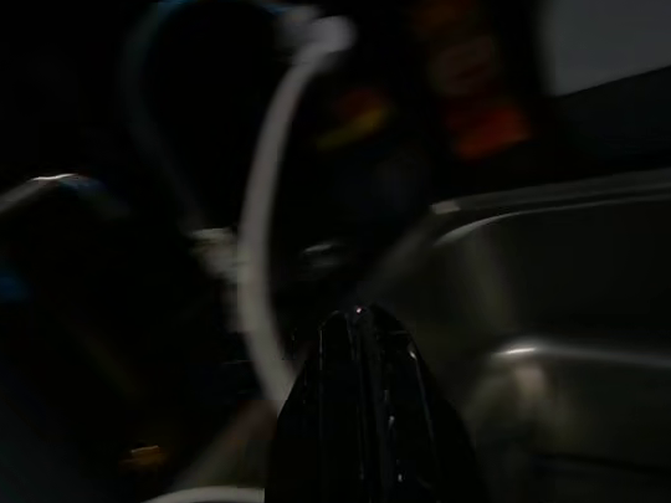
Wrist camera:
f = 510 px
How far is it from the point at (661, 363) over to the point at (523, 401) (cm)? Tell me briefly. Estimated: 14.4 cm.
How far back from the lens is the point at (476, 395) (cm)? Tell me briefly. Its depth is about 58.7 cm.
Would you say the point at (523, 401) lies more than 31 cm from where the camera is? yes
